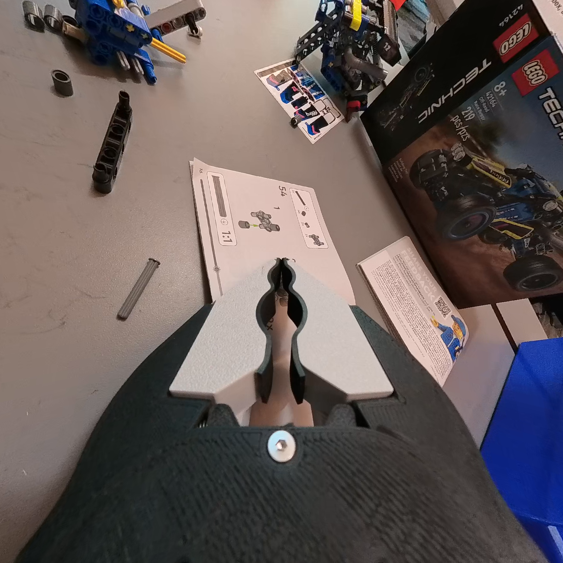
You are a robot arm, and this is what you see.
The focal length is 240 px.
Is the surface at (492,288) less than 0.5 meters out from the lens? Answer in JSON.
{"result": true}
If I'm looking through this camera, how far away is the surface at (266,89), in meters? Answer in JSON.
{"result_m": 0.212}
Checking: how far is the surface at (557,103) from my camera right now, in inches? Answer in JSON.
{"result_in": 6.8}
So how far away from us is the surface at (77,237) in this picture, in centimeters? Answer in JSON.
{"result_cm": 11.0}
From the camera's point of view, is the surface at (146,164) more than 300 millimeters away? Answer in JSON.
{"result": false}
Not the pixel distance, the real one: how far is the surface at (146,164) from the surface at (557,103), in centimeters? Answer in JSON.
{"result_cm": 29.0}
